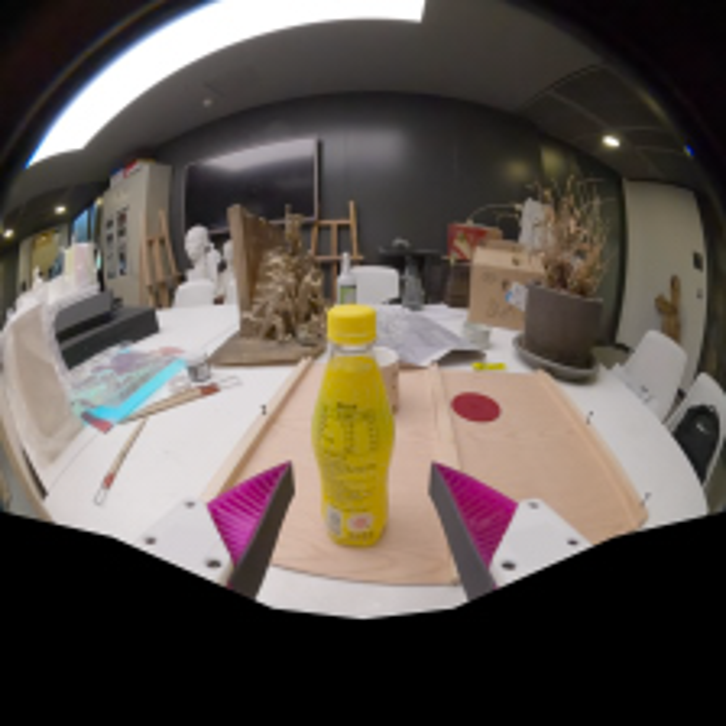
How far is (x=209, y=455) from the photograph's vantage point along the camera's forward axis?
0.36m

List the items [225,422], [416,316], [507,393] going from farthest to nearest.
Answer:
[416,316]
[507,393]
[225,422]

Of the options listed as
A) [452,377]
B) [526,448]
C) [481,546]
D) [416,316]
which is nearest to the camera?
[481,546]

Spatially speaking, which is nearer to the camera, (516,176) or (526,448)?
(526,448)

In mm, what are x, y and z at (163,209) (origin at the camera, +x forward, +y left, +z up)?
(2165, 2211, 1694)

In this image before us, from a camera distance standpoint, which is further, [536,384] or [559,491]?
[536,384]

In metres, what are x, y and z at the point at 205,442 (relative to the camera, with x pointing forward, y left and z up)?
(0.381, 0.246, -0.125)

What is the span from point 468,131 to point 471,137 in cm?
8.4

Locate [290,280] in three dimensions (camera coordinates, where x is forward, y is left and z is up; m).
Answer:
(0.653, 0.178, 0.198)

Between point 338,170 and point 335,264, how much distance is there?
0.93m

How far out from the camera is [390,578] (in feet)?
0.66

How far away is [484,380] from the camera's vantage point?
56.3 centimetres

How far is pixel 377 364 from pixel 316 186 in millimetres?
2584

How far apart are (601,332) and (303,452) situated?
4286 millimetres

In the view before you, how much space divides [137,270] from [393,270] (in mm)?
2503

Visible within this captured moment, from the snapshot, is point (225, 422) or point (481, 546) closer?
point (481, 546)

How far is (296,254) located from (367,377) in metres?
0.79

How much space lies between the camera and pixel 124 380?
47.5 centimetres

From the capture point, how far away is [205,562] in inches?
2.38

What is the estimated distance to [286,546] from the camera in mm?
236

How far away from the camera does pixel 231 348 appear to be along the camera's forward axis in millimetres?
657

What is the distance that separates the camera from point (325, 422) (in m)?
0.19

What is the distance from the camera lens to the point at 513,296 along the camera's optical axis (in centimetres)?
86.4
